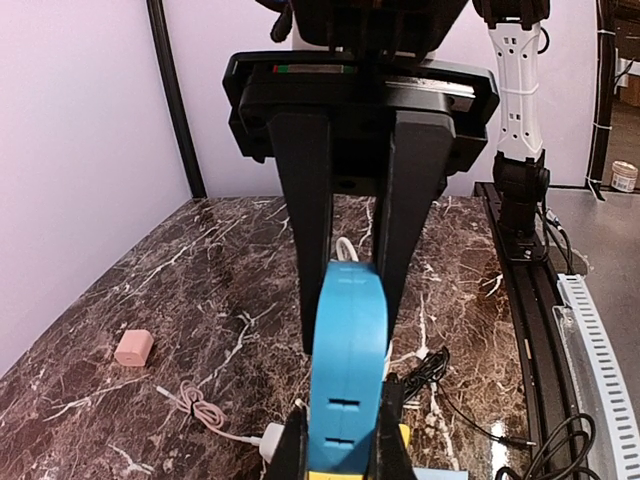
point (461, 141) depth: 119 millimetres.
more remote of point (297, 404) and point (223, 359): Point (223, 359).
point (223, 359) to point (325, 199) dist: 343 millimetres.
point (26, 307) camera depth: 454 millimetres.
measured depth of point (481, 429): 253 millimetres.
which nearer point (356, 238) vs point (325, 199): Point (325, 199).
